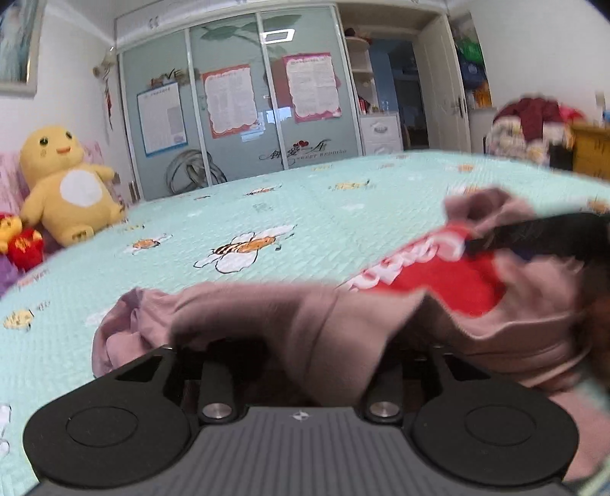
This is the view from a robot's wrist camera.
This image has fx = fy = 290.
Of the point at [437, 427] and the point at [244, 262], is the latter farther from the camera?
Yes
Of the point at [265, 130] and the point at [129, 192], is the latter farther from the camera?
No
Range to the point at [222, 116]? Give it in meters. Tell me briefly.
The camera depth at the point at [222, 116] is 2.14 m.
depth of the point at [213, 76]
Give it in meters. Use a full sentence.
The image puts the point at [213, 76] at a depth of 1.99 m.
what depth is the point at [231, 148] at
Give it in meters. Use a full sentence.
The point at [231, 148] appears at a camera distance of 2.26 m.
